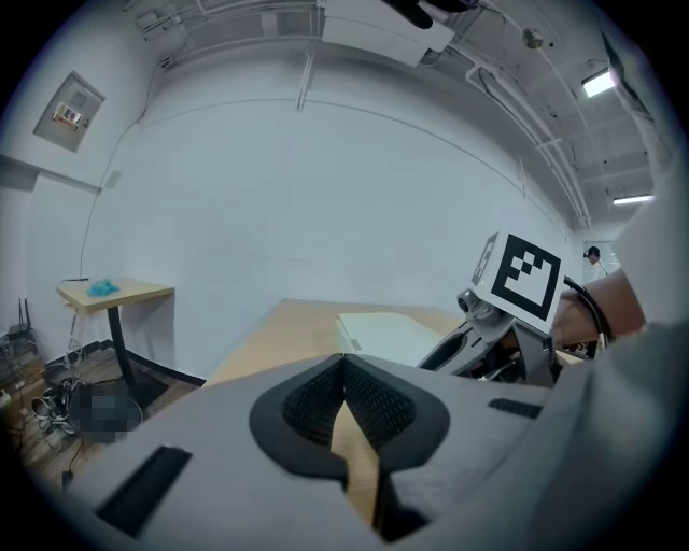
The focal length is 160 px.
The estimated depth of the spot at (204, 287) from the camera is 0.797 meters.
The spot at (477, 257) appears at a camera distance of 1.135 meters.
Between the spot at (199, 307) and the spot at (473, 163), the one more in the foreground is the spot at (199, 307).
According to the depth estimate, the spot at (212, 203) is 0.767 meters from the camera.
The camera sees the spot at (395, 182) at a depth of 0.965 meters.
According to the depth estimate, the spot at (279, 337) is 0.410 meters from the camera.
